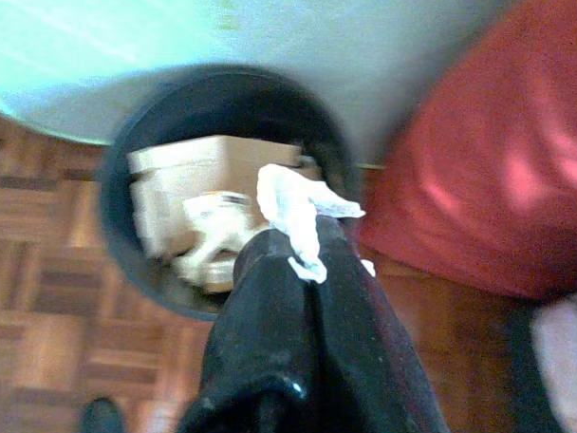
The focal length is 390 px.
<question>please estimate depth for pixel (x=240, y=216)
Give it in cm.</question>
<answer>52.7</answer>
<question>I'd like to know the distance between pixel (x=26, y=287) and pixel (x=492, y=188). Give it in cm.</question>
<answer>78.9</answer>
<question>What is the distance between the camera and pixel (x=399, y=28) in cm?</question>
<answer>37.4</answer>
